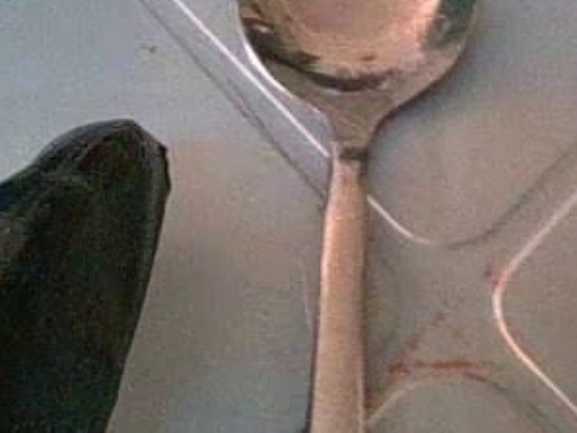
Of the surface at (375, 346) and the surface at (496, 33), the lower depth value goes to the surface at (375, 346).
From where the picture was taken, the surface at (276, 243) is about 0.11 meters away.
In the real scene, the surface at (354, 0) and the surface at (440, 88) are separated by 0.02 meters, point to point.
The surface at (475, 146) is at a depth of 0.12 meters.
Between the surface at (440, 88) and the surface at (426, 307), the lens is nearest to the surface at (426, 307).
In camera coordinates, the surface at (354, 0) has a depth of 0.12 meters.
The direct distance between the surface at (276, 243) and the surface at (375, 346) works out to 0.02 meters.
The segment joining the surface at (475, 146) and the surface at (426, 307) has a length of 0.03 meters.
